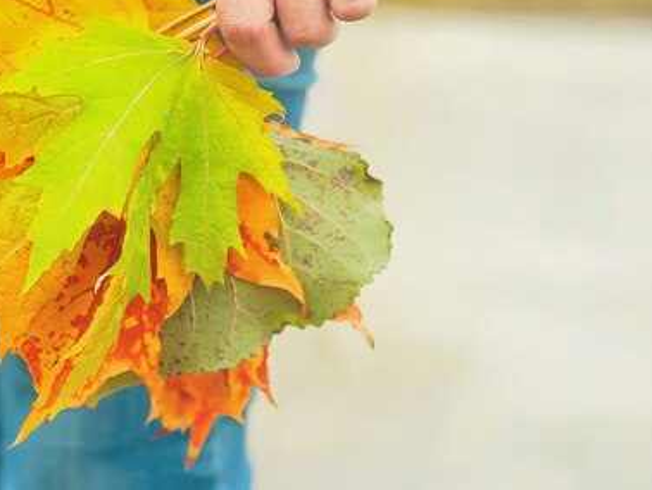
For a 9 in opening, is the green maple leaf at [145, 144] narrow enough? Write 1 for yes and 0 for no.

1

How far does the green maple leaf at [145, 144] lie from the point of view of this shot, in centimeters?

88.1 cm

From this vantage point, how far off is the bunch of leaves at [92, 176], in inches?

34.1 in

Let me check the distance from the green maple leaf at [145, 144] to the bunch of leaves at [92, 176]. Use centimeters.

2.8 cm

